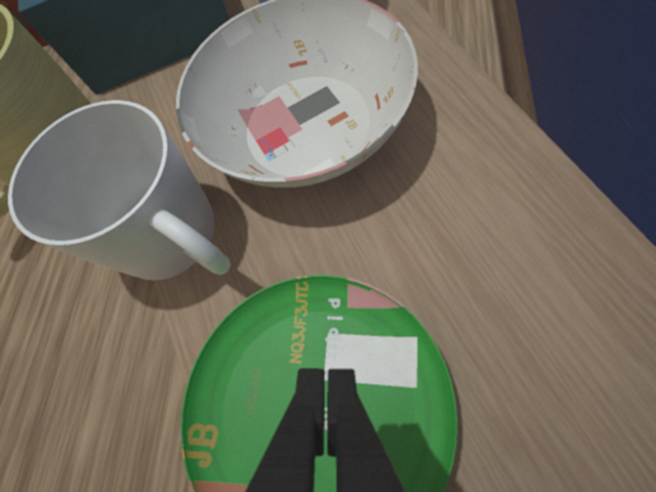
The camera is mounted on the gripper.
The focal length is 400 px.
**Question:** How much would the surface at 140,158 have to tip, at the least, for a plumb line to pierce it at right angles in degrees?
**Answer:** 83°.

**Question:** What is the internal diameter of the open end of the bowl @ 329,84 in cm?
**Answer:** 13.8 centimetres.

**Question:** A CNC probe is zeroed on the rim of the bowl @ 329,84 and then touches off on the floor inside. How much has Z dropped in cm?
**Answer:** 4.1 centimetres.

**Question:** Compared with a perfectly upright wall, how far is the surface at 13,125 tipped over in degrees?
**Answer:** 1°.

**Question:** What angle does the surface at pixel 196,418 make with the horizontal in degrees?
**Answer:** 28°.

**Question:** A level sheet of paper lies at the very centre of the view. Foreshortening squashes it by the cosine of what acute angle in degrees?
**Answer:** 25°.

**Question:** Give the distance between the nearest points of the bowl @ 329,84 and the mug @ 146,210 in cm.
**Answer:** 0.6 centimetres.

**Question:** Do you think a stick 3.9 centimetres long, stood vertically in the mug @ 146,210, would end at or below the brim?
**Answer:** Yes.

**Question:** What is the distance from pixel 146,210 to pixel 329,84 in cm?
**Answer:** 16.1 centimetres.

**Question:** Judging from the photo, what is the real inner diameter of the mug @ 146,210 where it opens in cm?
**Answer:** 7.8 centimetres.

